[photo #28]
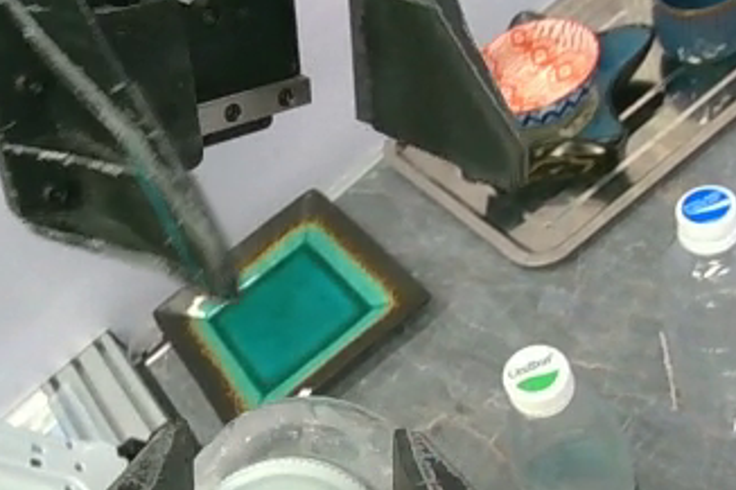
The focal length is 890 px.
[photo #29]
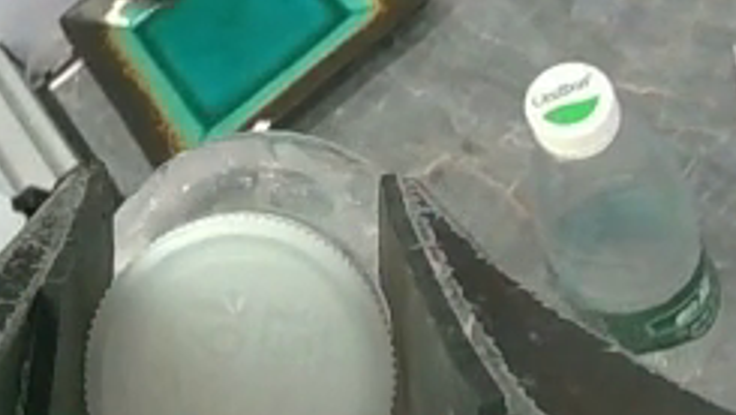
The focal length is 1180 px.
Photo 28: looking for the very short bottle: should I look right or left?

Right.

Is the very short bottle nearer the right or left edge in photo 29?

Right.

